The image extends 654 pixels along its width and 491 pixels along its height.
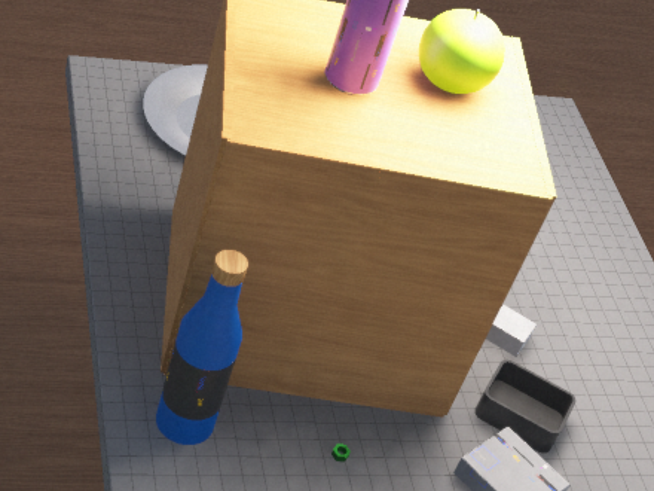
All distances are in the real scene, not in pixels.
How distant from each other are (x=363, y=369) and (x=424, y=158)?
26.7 centimetres

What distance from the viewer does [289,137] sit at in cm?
121.6

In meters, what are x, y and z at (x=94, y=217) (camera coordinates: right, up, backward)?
(-0.267, 0.032, -1.544)

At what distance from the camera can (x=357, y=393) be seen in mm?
1430

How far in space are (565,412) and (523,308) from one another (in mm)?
168

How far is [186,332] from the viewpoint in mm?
1256

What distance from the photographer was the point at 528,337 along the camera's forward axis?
1555mm

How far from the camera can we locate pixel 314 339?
137.1cm

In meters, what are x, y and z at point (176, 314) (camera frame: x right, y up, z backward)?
(-0.150, -0.069, -1.344)

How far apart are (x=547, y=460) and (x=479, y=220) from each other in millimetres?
329

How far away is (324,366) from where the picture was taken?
1399 millimetres

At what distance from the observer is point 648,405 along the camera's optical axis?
1557mm

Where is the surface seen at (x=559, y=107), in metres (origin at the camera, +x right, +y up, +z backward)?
(0.331, 0.196, -1.950)

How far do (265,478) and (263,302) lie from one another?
17.5cm

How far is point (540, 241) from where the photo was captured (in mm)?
1720

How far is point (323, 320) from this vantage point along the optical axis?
1.352 metres
